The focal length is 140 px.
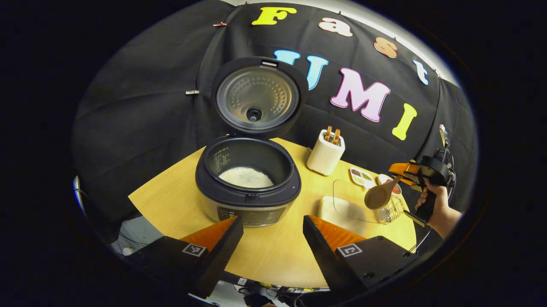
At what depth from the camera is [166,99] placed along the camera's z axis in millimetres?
562

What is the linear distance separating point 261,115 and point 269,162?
155 mm

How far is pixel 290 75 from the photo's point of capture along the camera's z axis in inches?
9.78

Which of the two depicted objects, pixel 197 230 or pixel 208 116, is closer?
pixel 197 230

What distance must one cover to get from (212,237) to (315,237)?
9.0 cm

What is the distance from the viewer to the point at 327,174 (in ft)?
1.906

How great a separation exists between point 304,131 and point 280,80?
569 mm

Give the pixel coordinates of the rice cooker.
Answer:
[247, 187]

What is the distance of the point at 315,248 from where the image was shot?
9.0 centimetres

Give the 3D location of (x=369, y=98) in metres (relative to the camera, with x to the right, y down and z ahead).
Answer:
(0.589, -0.400, 0.612)

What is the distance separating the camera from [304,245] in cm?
27.6

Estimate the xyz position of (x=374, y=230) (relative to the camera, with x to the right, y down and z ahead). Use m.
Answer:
(0.364, 0.306, 0.317)

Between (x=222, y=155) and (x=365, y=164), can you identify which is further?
(x=365, y=164)

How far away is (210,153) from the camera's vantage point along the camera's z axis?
0.294m

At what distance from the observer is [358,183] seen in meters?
0.569

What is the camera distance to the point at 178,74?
53.8cm

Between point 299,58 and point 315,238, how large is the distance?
91.4 cm

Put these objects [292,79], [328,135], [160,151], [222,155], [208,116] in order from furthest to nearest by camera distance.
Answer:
[208,116], [160,151], [328,135], [222,155], [292,79]
